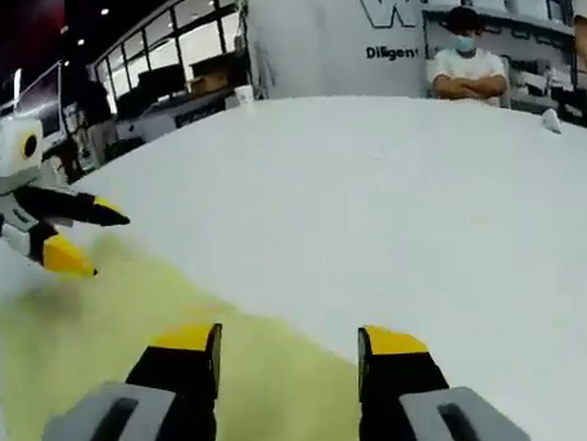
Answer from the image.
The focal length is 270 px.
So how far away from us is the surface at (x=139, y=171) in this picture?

It's 531 millimetres away.

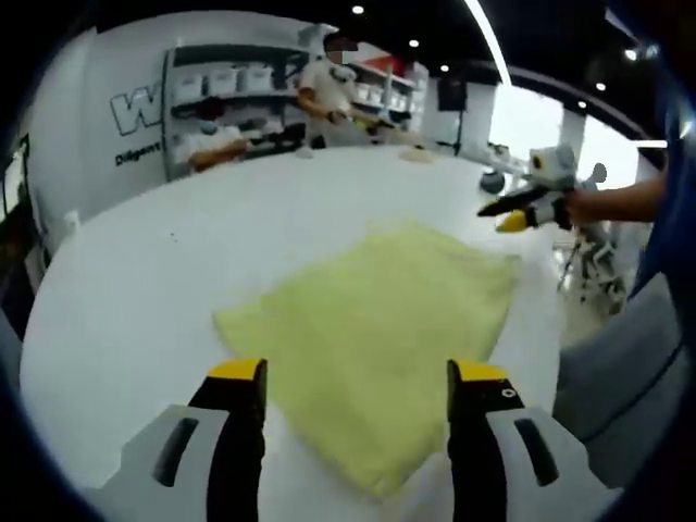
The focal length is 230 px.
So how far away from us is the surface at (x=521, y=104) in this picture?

It's 2579 millimetres away.

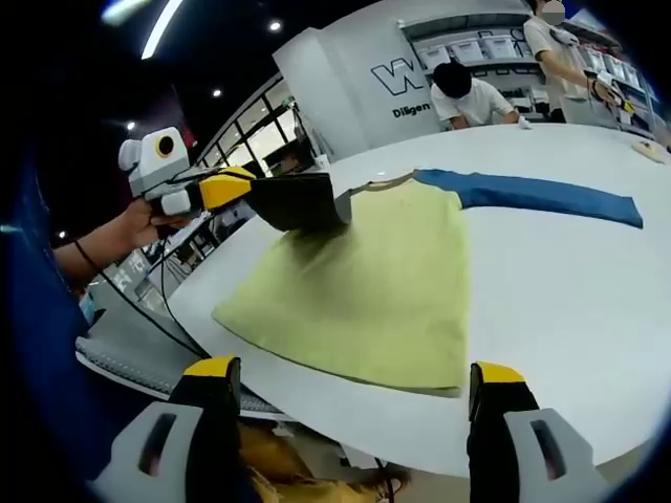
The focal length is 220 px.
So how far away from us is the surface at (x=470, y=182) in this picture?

It's 296 millimetres away.

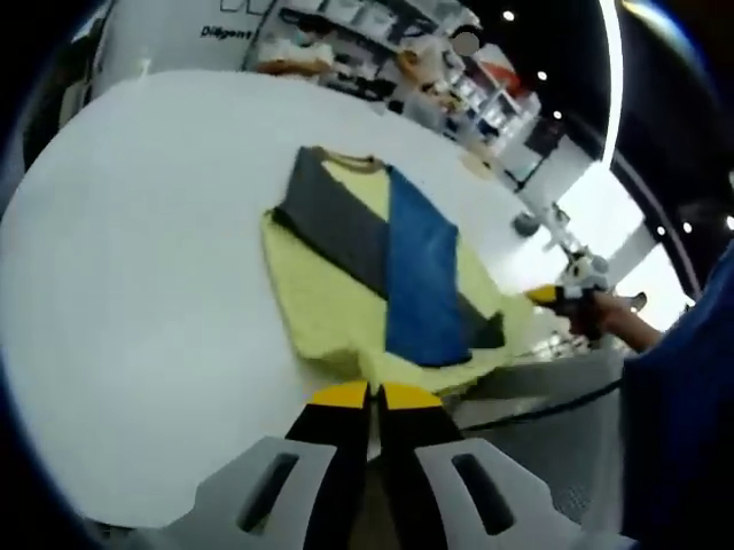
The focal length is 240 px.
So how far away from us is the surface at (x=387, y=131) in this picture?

It's 754 millimetres away.

